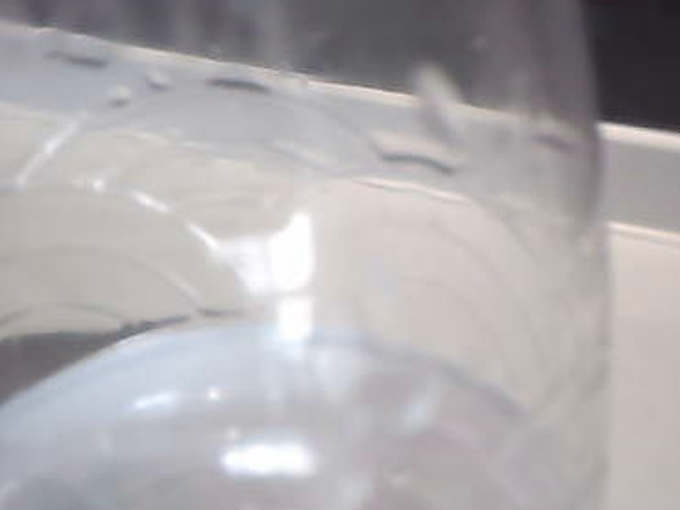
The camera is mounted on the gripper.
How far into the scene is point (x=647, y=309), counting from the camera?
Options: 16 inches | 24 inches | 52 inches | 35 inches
16 inches
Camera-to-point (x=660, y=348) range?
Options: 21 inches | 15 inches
15 inches
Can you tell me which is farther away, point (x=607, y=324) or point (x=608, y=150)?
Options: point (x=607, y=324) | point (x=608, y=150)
point (x=608, y=150)
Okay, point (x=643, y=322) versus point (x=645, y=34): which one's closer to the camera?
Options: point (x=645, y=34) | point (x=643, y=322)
point (x=643, y=322)
